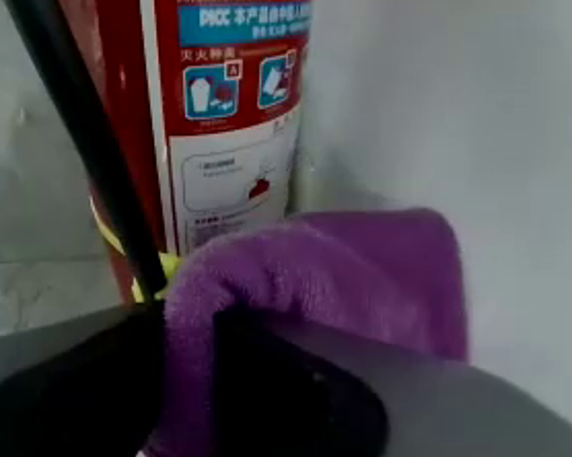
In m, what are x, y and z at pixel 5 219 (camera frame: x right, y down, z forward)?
(-0.259, 0.006, 0.218)

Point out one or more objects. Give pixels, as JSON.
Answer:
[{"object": "purple cloth", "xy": [336, 285]}]

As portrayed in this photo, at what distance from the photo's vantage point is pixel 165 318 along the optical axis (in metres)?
0.10

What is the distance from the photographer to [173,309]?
0.323 ft

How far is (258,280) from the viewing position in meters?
0.10

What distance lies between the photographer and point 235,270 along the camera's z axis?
102mm

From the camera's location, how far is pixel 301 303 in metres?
0.11

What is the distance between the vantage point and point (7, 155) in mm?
181

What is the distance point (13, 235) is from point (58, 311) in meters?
0.09

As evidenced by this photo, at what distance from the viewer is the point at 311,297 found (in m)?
0.11

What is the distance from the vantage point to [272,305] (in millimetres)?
105

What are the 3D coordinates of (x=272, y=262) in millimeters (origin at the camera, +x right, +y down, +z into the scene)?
(-4, 11, 107)

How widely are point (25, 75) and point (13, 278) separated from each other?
8.64 inches
